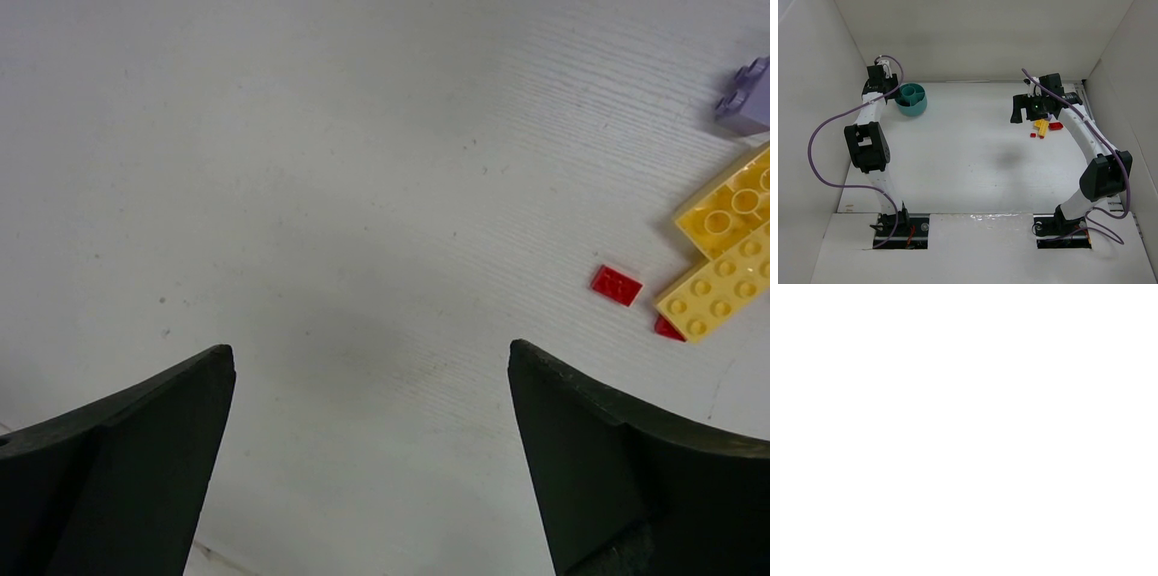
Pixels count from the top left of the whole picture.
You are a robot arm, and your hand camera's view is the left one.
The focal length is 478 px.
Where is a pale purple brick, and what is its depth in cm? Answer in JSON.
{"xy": [749, 99], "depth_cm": 22.8}
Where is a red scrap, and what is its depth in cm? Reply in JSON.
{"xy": [668, 328], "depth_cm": 28.3}
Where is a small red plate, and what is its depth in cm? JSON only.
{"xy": [616, 285], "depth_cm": 28.2}
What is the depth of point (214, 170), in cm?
34.6
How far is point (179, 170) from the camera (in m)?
0.354
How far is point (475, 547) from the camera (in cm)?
35.4
